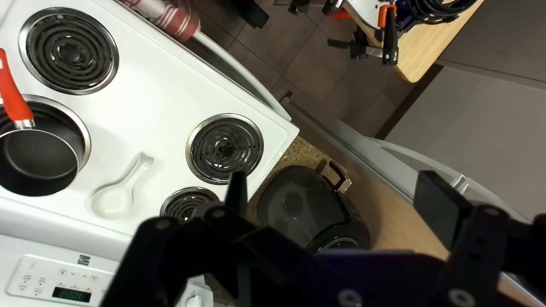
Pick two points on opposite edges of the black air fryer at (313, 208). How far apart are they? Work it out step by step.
True size ≈ 32.4 cm
Endpoints: (258, 215), (352, 204)
Size in pixels = √((352 − 258)² + (215 − 204)²) = 95 px
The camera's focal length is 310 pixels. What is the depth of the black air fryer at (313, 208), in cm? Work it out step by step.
Distance from the camera = focal length × true size / size in pixels = 310 × 32.4 / 95 = 105.7 cm
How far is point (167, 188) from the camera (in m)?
0.940
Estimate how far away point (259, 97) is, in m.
1.045
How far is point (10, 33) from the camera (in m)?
0.667
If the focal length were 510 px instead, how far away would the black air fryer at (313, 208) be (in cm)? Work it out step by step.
Distance from the camera = focal length × true size / size in pixels = 510 × 32.4 / 95 = 173.9 cm
